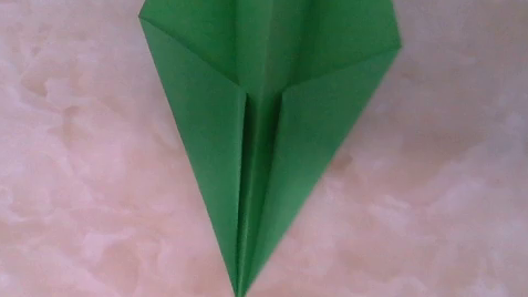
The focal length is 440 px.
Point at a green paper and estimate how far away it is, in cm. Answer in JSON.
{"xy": [271, 28], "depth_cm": 18.1}
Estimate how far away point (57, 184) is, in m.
0.215
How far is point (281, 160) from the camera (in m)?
0.192
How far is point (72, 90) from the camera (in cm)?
21.4
